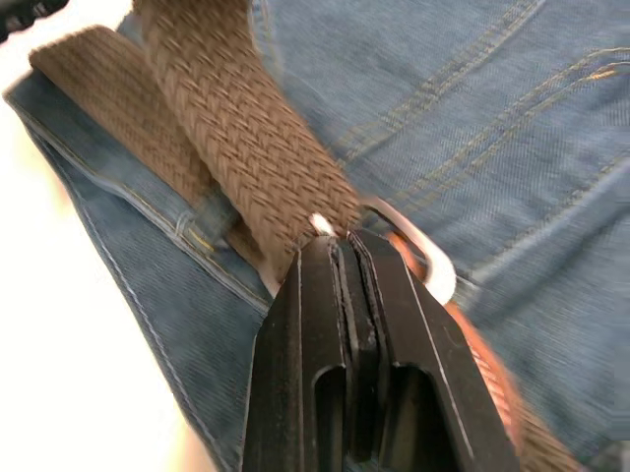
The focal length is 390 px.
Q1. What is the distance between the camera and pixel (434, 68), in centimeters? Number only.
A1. 16

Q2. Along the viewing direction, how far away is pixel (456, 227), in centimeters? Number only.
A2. 12

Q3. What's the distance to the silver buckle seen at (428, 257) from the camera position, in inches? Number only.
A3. 4

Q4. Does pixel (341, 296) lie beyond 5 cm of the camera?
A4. Yes.

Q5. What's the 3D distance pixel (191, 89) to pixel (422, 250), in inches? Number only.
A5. 3

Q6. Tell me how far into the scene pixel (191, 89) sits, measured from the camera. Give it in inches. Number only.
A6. 4

